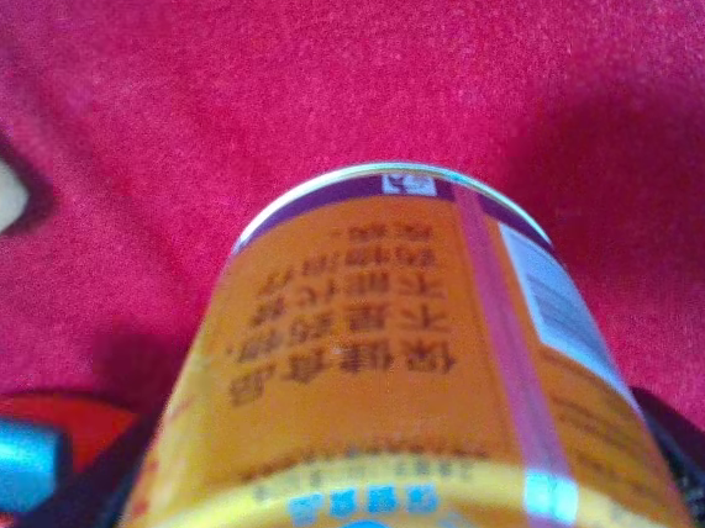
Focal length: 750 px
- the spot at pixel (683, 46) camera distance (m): 0.201
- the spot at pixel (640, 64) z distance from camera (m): 0.203
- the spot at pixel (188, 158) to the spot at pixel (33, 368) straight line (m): 0.093
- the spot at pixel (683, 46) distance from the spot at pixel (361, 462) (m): 0.178
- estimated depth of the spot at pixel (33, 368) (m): 0.254
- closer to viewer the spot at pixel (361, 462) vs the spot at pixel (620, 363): spot at pixel (361, 462)
